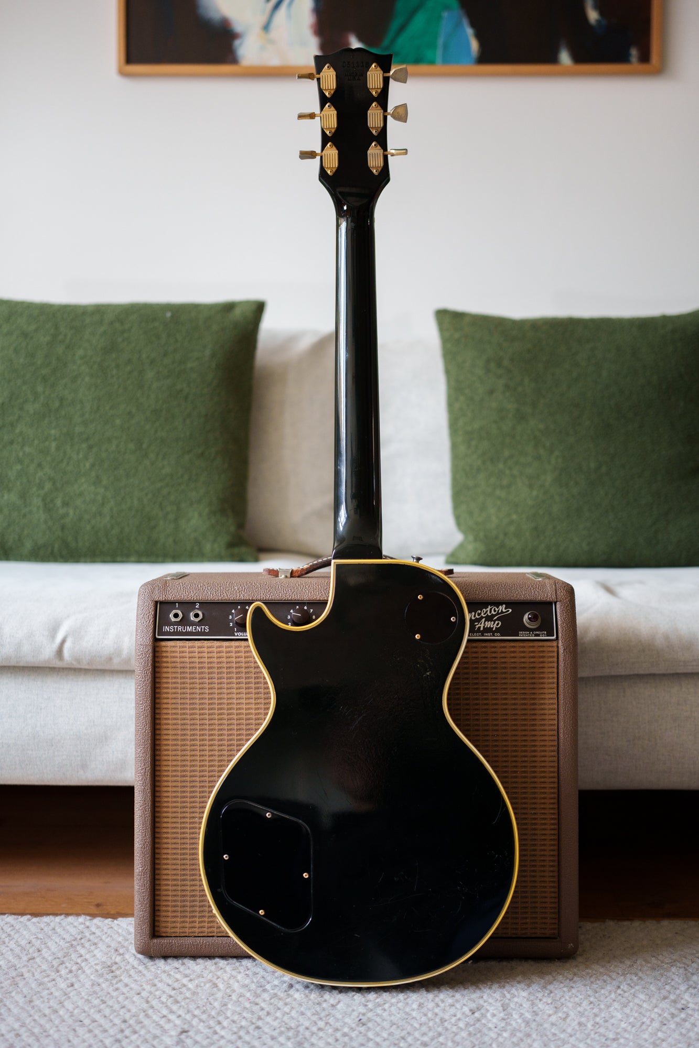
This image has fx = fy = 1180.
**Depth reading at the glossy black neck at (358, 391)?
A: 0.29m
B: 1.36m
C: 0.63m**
B: 1.36m

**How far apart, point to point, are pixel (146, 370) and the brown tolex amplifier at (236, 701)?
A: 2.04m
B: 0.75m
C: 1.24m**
B: 0.75m

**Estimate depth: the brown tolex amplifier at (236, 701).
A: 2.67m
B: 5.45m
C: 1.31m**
C: 1.31m

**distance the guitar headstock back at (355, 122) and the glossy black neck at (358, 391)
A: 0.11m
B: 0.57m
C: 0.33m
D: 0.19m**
C: 0.33m

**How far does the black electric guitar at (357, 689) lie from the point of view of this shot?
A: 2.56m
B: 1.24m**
B: 1.24m

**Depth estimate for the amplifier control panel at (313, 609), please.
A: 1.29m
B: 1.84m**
A: 1.29m

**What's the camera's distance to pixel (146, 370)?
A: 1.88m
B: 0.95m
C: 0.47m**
A: 1.88m

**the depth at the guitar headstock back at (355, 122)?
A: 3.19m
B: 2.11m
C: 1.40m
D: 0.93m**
C: 1.40m

